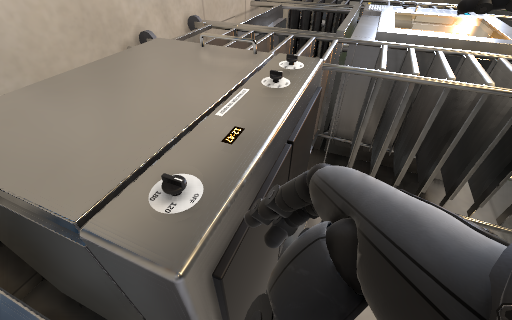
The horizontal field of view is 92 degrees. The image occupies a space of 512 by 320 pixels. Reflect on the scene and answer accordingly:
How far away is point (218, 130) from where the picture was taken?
50.5 centimetres

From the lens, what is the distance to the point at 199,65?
797 millimetres

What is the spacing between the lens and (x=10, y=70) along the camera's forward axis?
0.749m

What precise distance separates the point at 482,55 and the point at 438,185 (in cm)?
73.1

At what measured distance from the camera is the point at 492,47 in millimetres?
1013

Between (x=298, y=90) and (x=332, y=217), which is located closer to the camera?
(x=332, y=217)

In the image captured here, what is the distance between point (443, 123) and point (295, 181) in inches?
46.28

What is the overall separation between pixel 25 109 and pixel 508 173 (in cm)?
147.8

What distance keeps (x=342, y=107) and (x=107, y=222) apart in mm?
1337

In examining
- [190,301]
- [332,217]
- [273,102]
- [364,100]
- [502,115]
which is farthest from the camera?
[364,100]

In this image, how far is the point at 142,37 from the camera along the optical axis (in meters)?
1.125

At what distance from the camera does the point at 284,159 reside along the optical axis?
0.563 metres

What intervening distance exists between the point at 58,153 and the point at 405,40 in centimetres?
133.2

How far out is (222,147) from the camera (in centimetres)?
46.1

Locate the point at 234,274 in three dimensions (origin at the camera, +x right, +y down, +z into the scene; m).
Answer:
(-0.036, 0.191, 0.413)

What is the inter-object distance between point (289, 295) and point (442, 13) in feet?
6.525

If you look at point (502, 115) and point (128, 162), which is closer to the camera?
point (128, 162)

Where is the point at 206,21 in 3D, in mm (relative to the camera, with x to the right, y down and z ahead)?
(-291, -815, 1458)

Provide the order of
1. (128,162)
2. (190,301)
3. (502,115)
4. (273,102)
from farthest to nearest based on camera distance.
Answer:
1. (502,115)
2. (273,102)
3. (128,162)
4. (190,301)

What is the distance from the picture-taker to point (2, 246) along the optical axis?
849mm

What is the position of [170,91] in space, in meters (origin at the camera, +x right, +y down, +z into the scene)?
(-0.224, -0.180, 0.650)

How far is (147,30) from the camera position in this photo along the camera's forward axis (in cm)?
111.2

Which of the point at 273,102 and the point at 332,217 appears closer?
the point at 332,217
